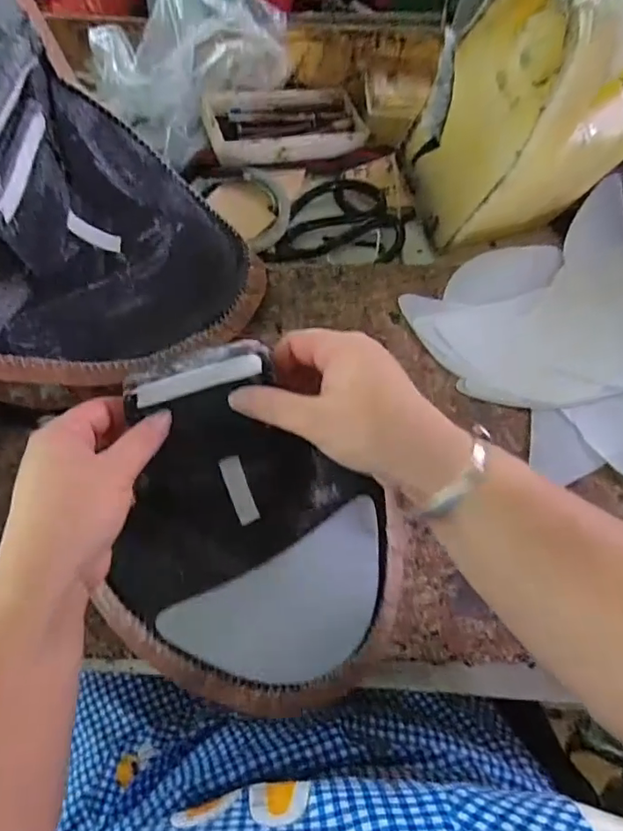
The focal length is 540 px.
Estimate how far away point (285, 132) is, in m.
0.490
